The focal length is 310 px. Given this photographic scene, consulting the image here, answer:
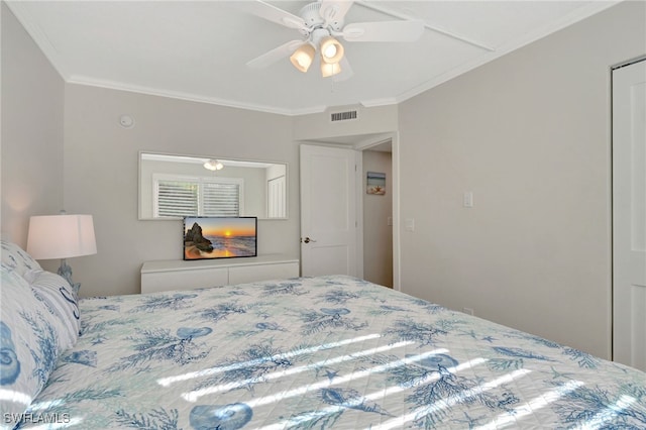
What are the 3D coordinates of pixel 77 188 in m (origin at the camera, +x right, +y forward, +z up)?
(-2.23, 2.85, 0.24)

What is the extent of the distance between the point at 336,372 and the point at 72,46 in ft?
9.53

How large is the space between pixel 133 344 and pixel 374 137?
3.13 metres

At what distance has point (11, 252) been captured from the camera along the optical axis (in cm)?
131

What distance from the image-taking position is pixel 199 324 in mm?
1404

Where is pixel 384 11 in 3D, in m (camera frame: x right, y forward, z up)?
(0.36, 1.85, 1.19)

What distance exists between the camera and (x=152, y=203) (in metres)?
3.12

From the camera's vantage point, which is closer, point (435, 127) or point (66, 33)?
point (66, 33)

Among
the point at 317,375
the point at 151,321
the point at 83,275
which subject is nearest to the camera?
the point at 317,375

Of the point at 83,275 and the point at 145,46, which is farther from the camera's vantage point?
the point at 83,275

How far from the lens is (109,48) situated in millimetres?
2350

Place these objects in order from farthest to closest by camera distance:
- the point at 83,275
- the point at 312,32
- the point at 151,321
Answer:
1. the point at 83,275
2. the point at 312,32
3. the point at 151,321

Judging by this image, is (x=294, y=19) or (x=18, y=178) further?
(x=18, y=178)

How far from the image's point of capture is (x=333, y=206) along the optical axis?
154 inches

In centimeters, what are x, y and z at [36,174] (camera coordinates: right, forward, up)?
(-201, 221, 29)

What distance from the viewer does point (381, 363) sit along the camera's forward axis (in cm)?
103

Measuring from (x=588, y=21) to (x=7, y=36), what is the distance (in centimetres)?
339

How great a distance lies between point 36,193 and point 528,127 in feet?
11.4

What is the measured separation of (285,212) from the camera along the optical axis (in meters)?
3.70

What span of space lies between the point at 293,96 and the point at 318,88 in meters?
0.33

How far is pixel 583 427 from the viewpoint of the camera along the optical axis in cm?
71

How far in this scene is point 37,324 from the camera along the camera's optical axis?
36.7 inches

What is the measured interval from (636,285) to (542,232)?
53 cm
